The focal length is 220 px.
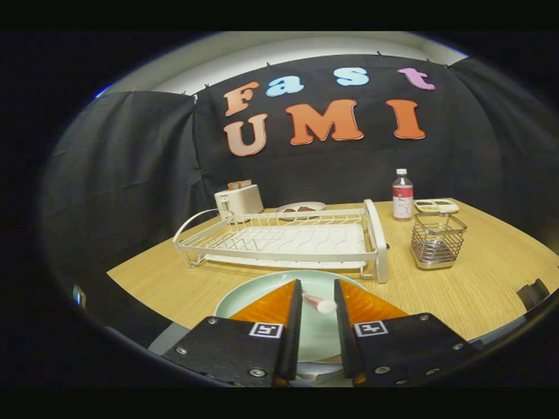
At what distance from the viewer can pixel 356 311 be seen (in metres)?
0.089

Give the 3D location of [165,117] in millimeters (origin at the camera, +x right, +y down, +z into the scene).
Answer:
(-686, -601, 1004)

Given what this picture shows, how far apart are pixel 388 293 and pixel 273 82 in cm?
101.1

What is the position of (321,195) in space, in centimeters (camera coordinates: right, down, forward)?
(18.0, -6.2, 92.6)

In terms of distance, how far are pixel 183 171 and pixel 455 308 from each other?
1312mm

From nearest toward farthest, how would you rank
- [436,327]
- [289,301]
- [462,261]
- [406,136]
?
[436,327], [289,301], [462,261], [406,136]

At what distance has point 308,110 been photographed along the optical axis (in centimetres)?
85.7

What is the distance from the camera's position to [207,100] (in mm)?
1063

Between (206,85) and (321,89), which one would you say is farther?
(206,85)

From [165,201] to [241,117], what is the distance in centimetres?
61.1

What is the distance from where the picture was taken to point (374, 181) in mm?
817

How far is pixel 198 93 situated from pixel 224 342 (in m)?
1.400

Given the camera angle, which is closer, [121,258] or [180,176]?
[121,258]

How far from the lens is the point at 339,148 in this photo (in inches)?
33.40

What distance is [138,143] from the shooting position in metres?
0.889

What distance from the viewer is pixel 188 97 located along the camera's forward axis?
1098mm

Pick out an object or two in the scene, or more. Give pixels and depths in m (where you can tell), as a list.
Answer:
- pale green plate [258, 294]
- white dish rack [282, 238]: 0.545 m
- white toaster [239, 199]: 0.803 m
- wire basket [437, 240]
- small divided tray [437, 205]: 0.560 m
- bottle [403, 195]: 0.522 m

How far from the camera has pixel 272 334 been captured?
0.072m
